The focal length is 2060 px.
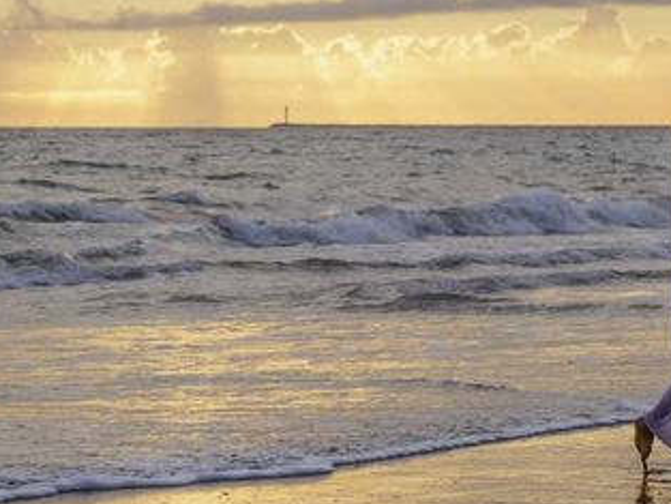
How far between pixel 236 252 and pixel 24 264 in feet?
24.0

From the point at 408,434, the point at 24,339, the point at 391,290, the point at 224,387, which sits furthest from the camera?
the point at 391,290

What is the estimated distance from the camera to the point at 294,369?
15.2 metres

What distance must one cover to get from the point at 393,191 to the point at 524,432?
160ft

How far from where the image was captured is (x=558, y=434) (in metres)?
11.6

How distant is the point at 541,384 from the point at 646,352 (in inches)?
104

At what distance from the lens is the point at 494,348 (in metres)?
17.1

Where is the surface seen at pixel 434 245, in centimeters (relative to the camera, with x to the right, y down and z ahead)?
(187, -12, 3918)

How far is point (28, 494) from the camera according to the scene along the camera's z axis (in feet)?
31.5

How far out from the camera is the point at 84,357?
16.3 meters

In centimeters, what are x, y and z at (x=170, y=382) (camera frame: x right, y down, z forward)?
(-114, 90, 1431)

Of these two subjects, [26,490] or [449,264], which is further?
[449,264]

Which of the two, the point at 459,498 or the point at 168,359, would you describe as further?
the point at 168,359

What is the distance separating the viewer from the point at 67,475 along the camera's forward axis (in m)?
10.1

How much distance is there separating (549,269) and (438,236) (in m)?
11.8

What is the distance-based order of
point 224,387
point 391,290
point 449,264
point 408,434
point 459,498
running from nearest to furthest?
point 459,498, point 408,434, point 224,387, point 391,290, point 449,264

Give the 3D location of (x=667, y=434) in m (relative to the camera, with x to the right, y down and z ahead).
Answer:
(1.63, 0.89, 10.16)

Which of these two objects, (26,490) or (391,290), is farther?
(391,290)

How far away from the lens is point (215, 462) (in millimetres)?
10516

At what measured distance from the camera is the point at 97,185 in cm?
5910

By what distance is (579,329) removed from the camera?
19.0m

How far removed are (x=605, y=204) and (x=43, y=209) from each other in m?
13.5

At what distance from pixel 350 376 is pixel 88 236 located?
2414 centimetres
